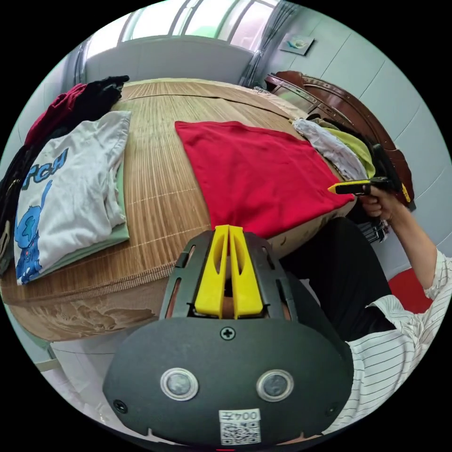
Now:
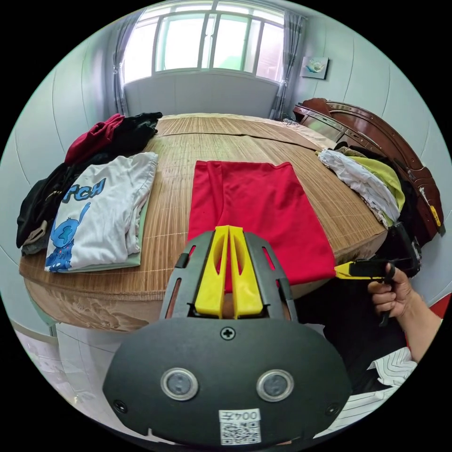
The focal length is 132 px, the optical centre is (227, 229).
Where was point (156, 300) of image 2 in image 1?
[162, 277]
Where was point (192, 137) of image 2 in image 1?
[162, 98]
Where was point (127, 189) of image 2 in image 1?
[97, 152]
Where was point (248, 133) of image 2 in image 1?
[222, 96]
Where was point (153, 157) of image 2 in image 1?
[125, 115]
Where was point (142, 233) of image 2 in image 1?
[123, 200]
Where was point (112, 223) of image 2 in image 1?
[84, 192]
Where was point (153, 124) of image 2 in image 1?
[119, 87]
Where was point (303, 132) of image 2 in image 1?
[274, 100]
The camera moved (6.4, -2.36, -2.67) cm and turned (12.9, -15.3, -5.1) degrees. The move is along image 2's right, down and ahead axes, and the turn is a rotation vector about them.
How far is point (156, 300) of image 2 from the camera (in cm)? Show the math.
Same point in image 1: (162, 277)
Lens distortion: too large to triangulate
Depth ≈ 17.3 cm
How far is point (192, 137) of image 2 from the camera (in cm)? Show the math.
Same point in image 1: (162, 98)
Lens distortion: too large to triangulate
Depth ≈ 59.3 cm
